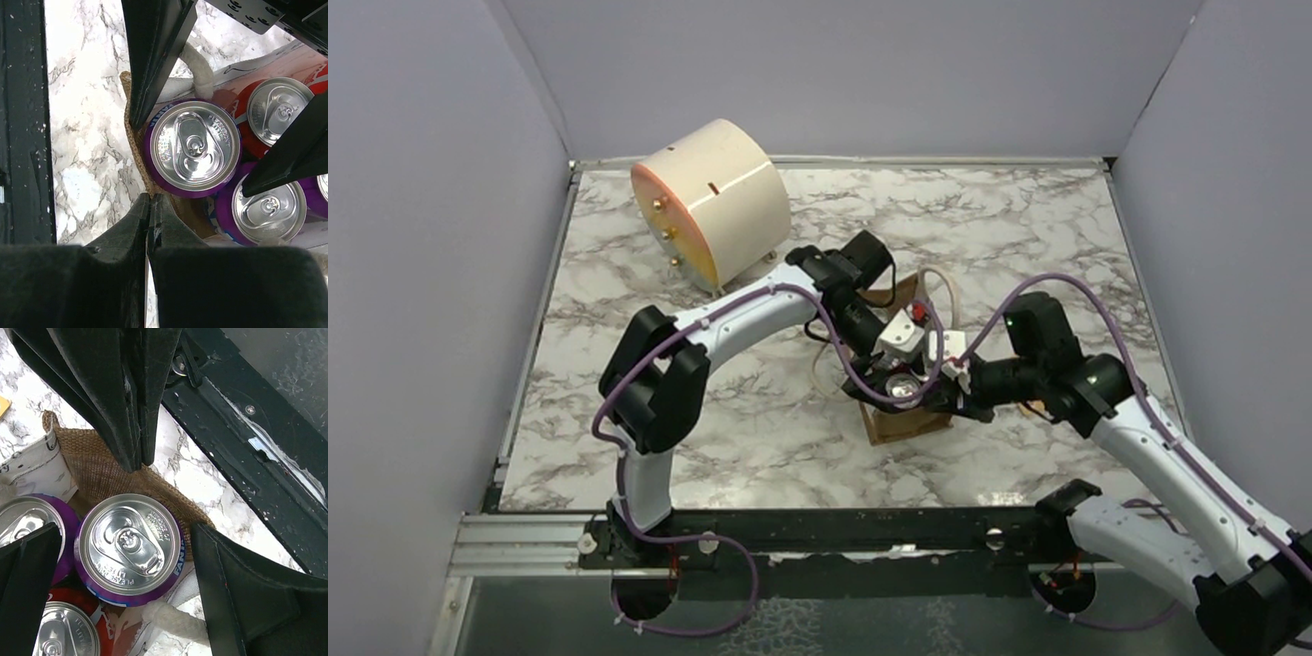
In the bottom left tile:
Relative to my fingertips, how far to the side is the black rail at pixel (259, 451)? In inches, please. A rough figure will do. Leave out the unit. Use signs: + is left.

-6

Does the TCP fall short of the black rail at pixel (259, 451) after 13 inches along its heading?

No

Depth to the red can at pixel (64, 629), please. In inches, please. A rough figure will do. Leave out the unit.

6

